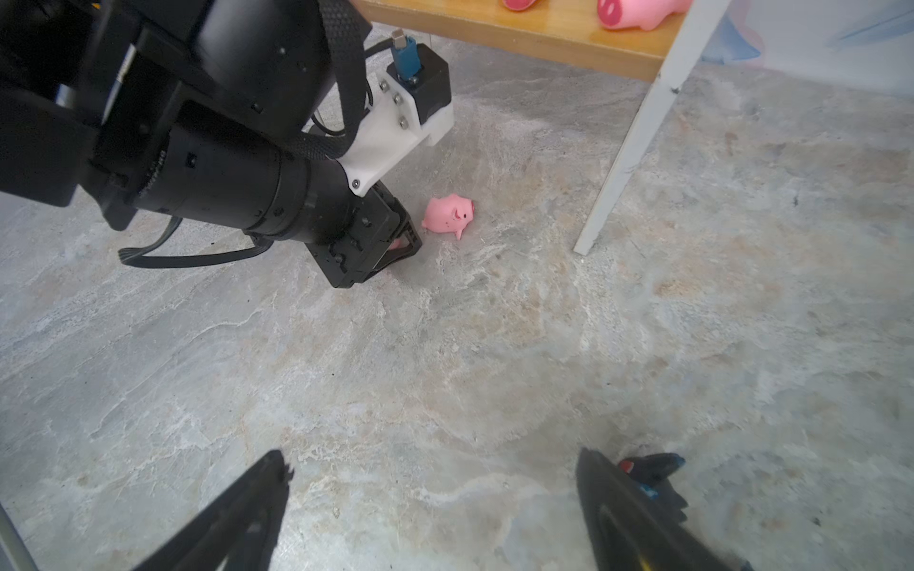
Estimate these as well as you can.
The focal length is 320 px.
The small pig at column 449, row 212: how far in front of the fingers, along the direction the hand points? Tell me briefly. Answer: Around 0.226 m forward.
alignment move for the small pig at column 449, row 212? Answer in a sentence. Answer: I'd say 0.008 m to the right and 0.013 m up.
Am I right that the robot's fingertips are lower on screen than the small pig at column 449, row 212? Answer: Yes.
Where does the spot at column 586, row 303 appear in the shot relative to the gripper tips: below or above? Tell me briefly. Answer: In the shot, the spot at column 586, row 303 is above the gripper tips.
